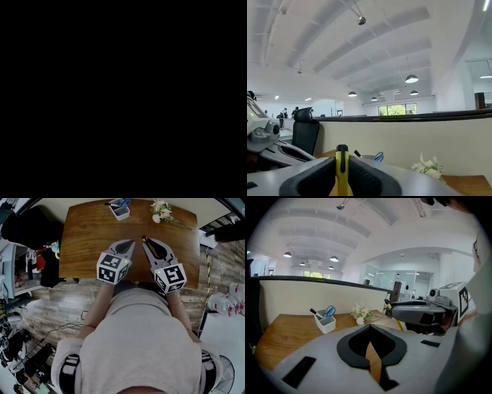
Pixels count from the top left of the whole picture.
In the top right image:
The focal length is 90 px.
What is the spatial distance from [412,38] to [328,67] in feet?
12.775

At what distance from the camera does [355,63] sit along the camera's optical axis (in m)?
4.392

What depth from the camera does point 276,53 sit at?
2220mm

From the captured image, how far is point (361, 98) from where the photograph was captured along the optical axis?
20.588ft

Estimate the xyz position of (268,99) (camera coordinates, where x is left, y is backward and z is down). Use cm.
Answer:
(483.9, -280.2, -13.2)

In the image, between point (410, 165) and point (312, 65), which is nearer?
point (410, 165)

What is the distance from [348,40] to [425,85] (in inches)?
198.51

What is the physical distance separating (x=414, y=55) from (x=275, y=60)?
5.953 m

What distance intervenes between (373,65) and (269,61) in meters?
4.774

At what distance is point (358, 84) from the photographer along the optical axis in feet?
19.896

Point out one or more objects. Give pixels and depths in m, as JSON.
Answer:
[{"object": "yellow utility knife", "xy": [342, 184], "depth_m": 0.072}]

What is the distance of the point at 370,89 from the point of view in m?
6.530

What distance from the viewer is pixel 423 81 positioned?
18.859ft

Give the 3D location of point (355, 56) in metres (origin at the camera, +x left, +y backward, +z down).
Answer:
(0.571, -3.940, -1.844)

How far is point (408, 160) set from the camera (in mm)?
426

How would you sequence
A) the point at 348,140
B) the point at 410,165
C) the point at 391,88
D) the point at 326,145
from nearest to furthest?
the point at 410,165, the point at 348,140, the point at 326,145, the point at 391,88

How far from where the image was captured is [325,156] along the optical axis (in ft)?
1.735

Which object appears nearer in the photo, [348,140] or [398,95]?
[348,140]
